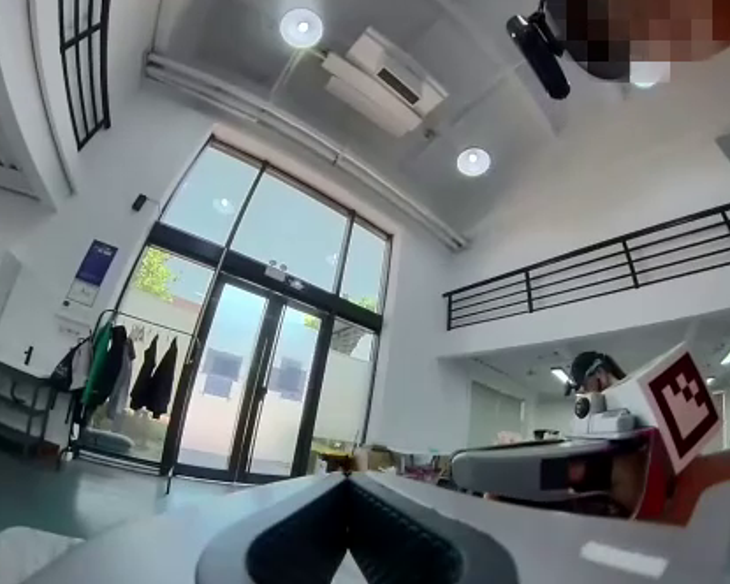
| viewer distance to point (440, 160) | 5.110 m. |
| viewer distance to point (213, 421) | 2.462 m. |
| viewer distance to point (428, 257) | 5.242 m. |
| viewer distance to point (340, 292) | 4.100 m. |
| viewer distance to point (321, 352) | 3.550 m. |
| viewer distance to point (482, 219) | 5.207 m. |
